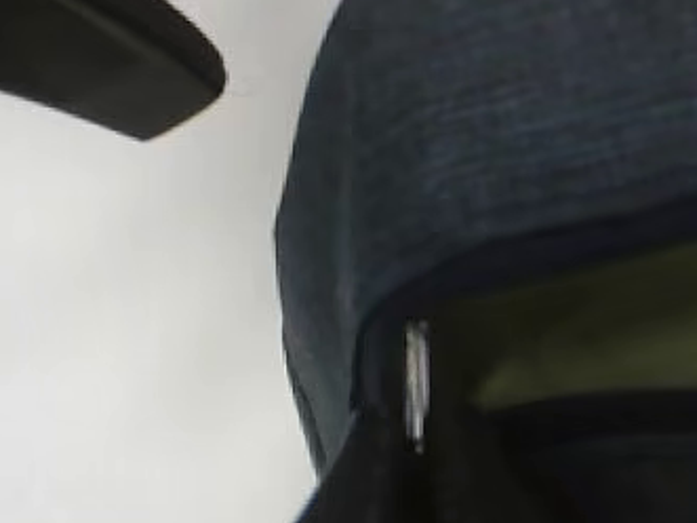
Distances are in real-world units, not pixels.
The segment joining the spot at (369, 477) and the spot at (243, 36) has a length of 0.297 m.
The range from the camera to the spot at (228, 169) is 0.349 m.
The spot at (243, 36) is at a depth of 0.374 m.
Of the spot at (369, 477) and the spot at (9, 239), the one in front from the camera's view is the spot at (369, 477).
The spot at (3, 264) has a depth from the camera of 0.340 m.
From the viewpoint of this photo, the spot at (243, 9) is 0.380 m away.
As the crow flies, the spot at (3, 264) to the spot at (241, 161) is 0.082 m.
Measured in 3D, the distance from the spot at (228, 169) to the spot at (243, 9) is 0.068 m.
